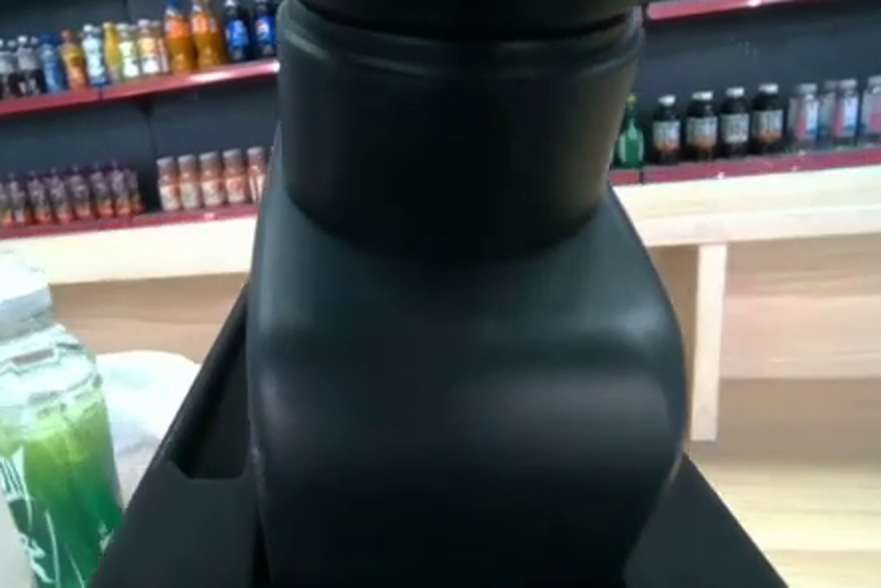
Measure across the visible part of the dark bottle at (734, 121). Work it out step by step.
Real span ≈ 19.9 cm
Opposite edges: (734, 87), (734, 157)
Span in the image = 157 - 87 = 70 px
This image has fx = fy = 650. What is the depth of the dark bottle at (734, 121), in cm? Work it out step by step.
Depth = focal length · real span / span in the image = 650 · 19.9 / 70 = 184.8 cm
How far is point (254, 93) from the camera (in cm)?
219.9
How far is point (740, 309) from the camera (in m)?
0.52
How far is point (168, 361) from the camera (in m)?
0.50
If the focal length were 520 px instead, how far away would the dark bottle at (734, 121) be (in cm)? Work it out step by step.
Depth = focal length · real span / span in the image = 520 · 19.9 / 70 = 147.8 cm
